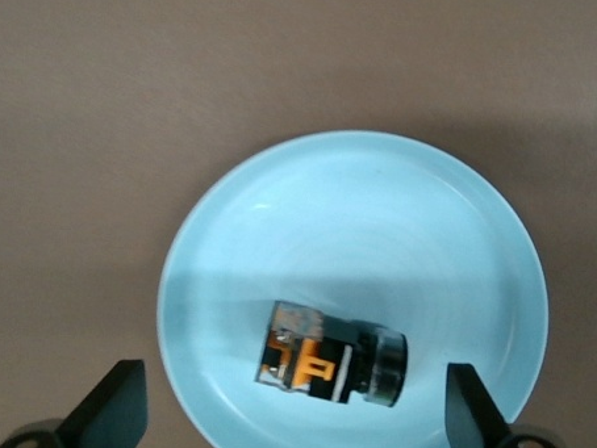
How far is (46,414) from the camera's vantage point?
0.29 m

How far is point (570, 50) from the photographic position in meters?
0.23

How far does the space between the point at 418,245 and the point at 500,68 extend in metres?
0.09

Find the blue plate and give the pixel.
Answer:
[350,218]

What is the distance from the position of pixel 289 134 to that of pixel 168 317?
0.11 m

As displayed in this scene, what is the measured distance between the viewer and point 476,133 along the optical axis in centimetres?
24.3

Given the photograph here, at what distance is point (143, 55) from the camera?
0.25m

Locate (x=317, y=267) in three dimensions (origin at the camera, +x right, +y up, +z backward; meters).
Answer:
(0.010, -0.022, -0.257)

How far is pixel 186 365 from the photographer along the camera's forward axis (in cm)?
26.4

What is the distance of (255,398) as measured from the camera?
0.27 metres

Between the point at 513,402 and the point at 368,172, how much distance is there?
134 mm

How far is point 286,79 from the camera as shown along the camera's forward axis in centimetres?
24.4

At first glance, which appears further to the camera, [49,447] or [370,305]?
[370,305]

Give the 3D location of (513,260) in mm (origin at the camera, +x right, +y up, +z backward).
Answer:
(104, -18, -241)

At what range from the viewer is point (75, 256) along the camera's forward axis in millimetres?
269

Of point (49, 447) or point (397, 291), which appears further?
point (397, 291)

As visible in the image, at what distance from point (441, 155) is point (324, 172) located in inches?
2.18

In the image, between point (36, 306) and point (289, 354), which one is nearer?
point (289, 354)
